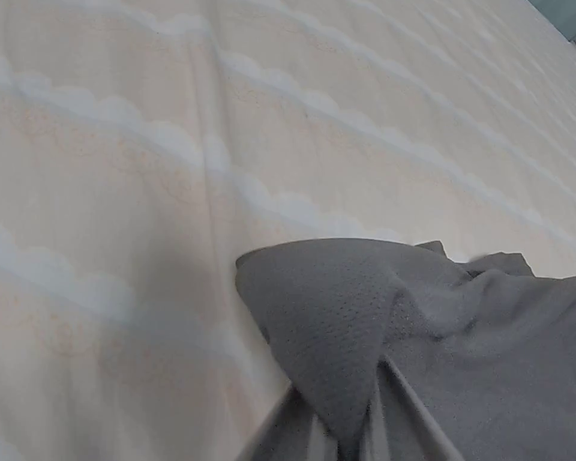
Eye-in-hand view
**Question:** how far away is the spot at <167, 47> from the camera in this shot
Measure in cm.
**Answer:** 16 centimetres

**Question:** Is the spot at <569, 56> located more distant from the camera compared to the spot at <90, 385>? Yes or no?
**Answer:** Yes

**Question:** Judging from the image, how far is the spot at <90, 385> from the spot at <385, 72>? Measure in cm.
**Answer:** 27 centimetres

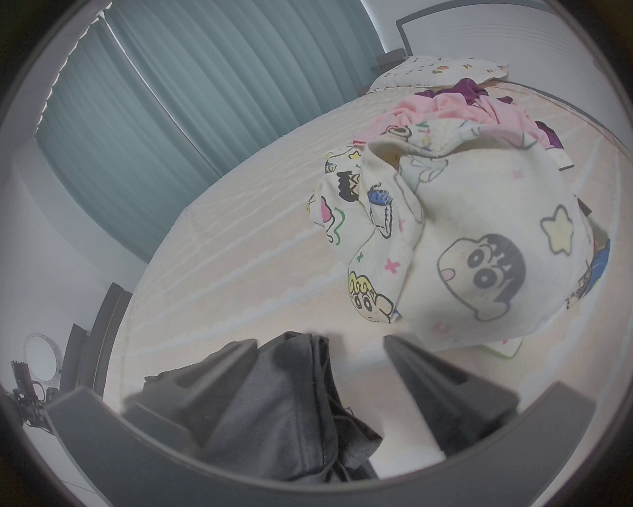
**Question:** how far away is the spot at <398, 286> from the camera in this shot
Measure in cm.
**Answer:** 8 centimetres

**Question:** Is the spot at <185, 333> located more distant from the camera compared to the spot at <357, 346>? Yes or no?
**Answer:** Yes

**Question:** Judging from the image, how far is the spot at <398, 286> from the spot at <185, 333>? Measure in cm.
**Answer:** 29 centimetres

